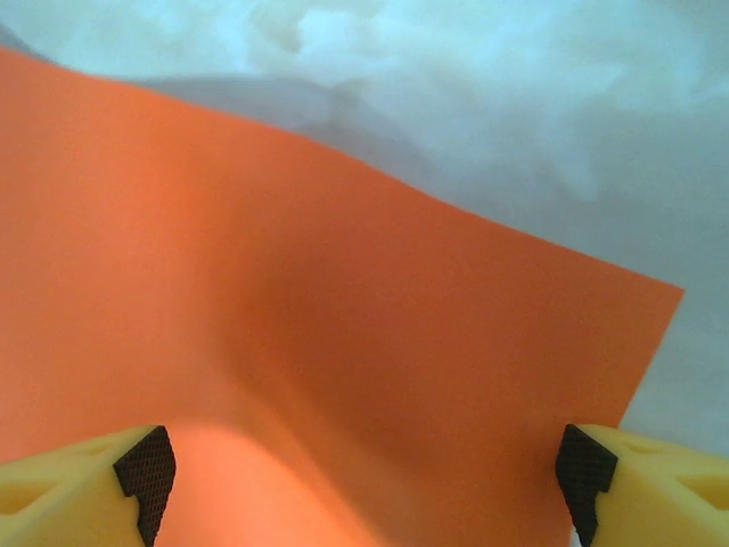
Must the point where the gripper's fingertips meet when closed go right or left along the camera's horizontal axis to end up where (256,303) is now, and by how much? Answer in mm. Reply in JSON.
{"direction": "left", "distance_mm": 26}

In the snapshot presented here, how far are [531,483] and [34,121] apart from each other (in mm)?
153

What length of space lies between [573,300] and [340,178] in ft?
0.183

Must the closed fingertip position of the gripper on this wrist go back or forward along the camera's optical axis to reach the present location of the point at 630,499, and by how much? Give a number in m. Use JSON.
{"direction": "back", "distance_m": 0.023}

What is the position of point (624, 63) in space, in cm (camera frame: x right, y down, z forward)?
(5.0, -4.1, 8.5)

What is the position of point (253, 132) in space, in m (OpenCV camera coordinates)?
(-0.026, -0.034, 0.104)

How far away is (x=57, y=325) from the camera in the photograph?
12.2 cm

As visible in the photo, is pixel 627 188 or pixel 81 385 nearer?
pixel 627 188

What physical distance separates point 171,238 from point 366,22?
0.068 metres

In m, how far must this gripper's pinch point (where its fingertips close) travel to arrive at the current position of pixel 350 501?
0.023

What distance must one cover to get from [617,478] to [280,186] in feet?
0.287

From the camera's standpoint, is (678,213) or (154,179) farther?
(154,179)

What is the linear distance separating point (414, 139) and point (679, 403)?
76 mm

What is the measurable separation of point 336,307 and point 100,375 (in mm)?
70

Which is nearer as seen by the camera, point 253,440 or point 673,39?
point 673,39

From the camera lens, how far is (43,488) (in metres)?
0.071

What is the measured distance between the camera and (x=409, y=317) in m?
0.099

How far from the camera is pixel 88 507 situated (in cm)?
6.8

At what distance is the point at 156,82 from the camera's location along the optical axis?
109 millimetres

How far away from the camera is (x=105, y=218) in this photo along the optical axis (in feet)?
0.379

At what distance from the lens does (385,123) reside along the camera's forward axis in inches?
3.81

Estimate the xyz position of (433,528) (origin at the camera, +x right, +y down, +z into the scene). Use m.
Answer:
(0.016, 0.057, 0.102)

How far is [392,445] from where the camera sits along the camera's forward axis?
103 millimetres

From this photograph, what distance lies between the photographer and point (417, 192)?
0.096 m

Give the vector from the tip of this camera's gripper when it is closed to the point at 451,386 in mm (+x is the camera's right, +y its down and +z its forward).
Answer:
(18, -12, 5)
